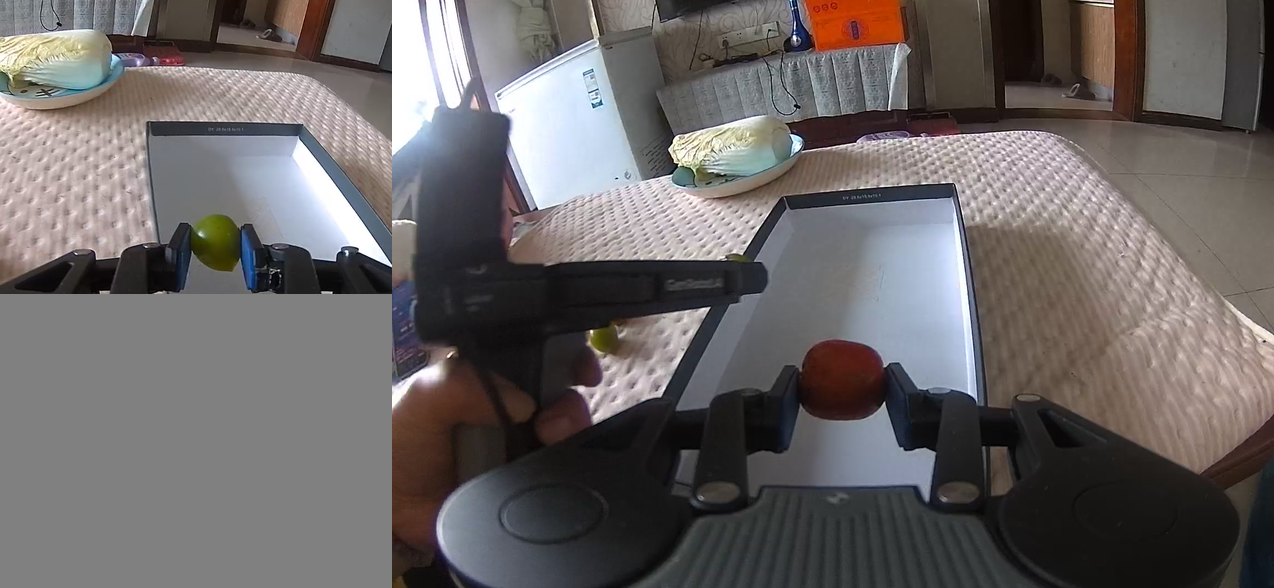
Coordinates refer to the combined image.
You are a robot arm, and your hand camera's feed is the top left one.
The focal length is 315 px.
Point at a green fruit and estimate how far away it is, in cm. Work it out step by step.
Position in the image: (215, 247)
Opposite edges: (215, 214), (215, 270)
Span in pixels = 270 - 214 = 56 px
Physical span ≈ 2.5 cm
Depth = focal length · physical span / span in pixels = 315 · 2.5 / 56 = 14.1 cm
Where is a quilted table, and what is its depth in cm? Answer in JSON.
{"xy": [27, 167], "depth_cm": 27.2}
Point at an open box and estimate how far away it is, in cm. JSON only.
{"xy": [259, 188], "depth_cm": 30.1}
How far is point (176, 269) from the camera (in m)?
0.107
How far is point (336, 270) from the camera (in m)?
0.091
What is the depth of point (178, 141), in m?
0.311
